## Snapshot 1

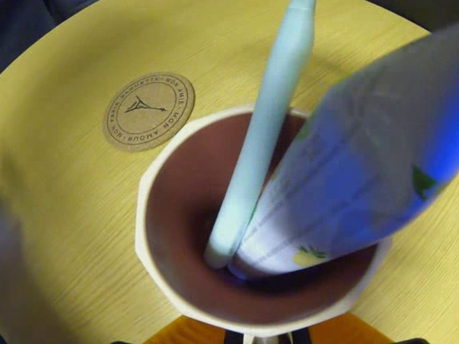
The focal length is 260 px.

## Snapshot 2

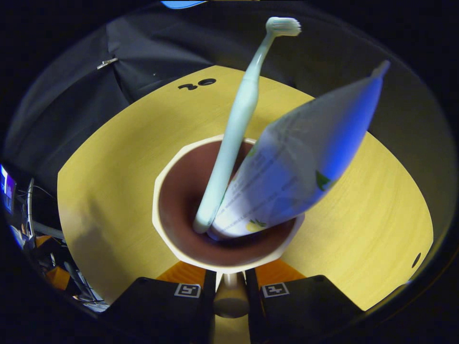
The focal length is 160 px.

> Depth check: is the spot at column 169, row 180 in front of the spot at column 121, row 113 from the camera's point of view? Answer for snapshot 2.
yes
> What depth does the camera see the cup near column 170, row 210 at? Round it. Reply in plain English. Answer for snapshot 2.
The cup near column 170, row 210 appears at a camera distance of 0.08 m.
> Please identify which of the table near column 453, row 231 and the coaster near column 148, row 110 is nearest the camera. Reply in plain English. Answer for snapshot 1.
Of the table near column 453, row 231 and the coaster near column 148, row 110, the lower depth value goes to the table.
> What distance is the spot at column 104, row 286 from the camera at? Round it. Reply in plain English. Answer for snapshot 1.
Looking through the camera, the spot at column 104, row 286 is about 0.16 m away.
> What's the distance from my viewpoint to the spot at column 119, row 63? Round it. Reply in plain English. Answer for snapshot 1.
The depth of the spot at column 119, row 63 is 0.27 m.
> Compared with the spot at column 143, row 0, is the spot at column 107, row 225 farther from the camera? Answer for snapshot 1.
no
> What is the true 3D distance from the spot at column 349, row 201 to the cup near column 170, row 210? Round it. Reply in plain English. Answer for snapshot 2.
A straight line from the spot at column 349, row 201 to the cup near column 170, row 210 would be 0.24 m long.
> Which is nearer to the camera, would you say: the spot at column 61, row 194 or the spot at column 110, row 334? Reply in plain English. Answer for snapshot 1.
Looking at the spot at column 61, row 194 and the spot at column 110, row 334, what sits nearer the lens is the spot at column 110, row 334.
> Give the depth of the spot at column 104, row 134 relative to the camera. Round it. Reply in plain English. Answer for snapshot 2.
The photo places the spot at column 104, row 134 at a depth of 0.35 m.
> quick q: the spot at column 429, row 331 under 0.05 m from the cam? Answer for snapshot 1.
no
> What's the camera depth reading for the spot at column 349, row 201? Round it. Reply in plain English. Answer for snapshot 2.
The range from the camera to the spot at column 349, row 201 is 0.18 m.
